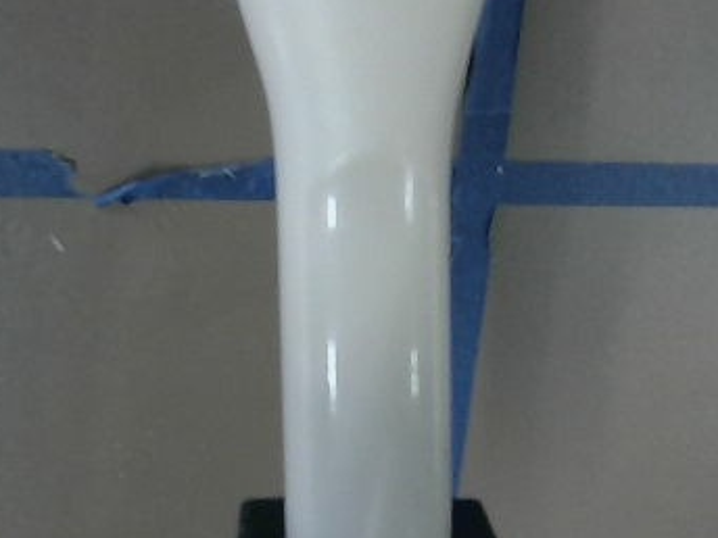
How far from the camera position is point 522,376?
226 mm

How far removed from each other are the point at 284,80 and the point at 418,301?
1.23 inches

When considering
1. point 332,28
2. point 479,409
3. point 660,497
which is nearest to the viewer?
point 332,28

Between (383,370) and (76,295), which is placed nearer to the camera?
(383,370)

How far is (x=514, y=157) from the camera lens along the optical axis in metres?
0.202

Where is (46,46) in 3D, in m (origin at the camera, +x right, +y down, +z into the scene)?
(-0.059, -0.042, 0.177)

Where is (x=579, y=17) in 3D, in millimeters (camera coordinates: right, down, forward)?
(44, -50, 192)

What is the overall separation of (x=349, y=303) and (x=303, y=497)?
27mm

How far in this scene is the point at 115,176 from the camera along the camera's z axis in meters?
0.191

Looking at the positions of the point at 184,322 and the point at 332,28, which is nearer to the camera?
the point at 332,28

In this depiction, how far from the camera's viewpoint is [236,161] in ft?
0.634

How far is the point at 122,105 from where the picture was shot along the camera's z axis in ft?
0.606

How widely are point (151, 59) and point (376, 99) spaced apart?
8.5 cm

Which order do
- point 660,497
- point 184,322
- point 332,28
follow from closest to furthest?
point 332,28, point 184,322, point 660,497

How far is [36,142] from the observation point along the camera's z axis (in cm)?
18.5

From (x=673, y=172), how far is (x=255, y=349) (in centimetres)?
9.8

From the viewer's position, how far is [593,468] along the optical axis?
241 millimetres

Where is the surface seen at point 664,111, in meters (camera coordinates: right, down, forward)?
(0.064, -0.033, 0.204)

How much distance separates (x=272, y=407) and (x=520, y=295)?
6.1 centimetres

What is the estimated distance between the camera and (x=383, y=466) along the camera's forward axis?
0.122 meters

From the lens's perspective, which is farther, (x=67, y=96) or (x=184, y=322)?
(x=184, y=322)

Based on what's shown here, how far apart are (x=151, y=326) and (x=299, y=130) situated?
0.103m

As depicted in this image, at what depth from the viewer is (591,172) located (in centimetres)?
20.7
